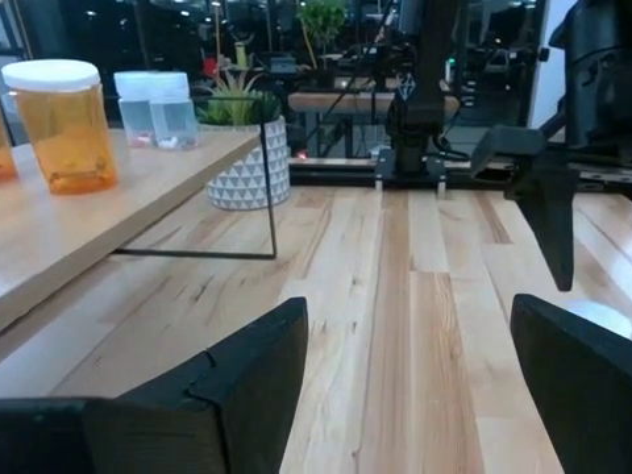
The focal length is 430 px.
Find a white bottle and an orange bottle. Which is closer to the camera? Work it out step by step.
White bottle: at (171, 104), depth ≈ 35.3 cm
Orange bottle: at (54, 84), depth ≈ 23.4 cm
Comparison: 23.4 < 35.3
Closer to the camera: orange bottle
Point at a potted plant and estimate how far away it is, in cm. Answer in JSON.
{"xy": [241, 109], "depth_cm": 60.4}
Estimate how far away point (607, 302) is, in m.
0.421
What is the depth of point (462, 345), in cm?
36.0
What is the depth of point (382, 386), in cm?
31.7
